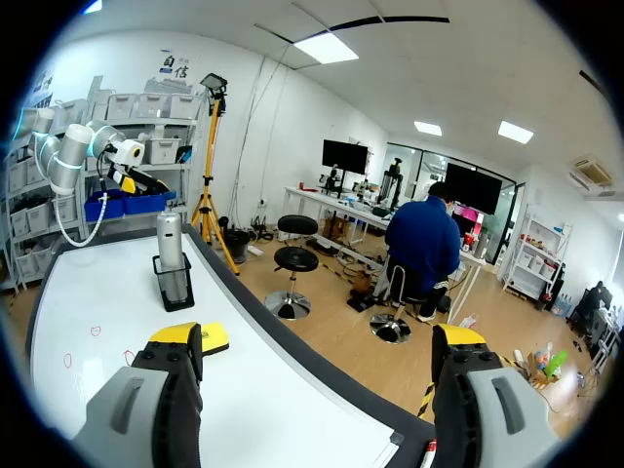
What depth would a depth sensor at the camera report for the spot at column 365, row 138? Measure in metres. Number only. 4.52
What depth would a depth sensor at the camera report for the spot at column 352, row 351? Measure in metres. Number only. 1.27
What depth would a depth sensor at the camera report for the spot at column 421, row 216? Measure in metres. Number only. 1.12
What depth would a depth sensor at the camera report for the spot at column 428, row 122? Measure in metres. Number only. 3.33
What depth would a depth sensor at the camera report for the spot at column 352, row 284? Measure in metres. Number only. 2.14
